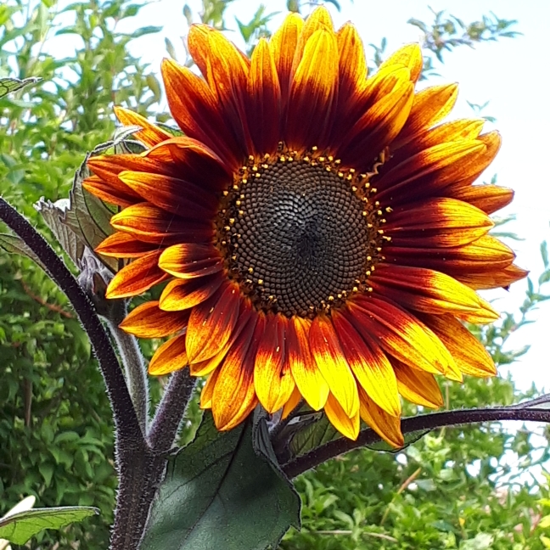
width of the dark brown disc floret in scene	6 cm.
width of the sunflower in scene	14 cm.
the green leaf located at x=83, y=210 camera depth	40 cm.
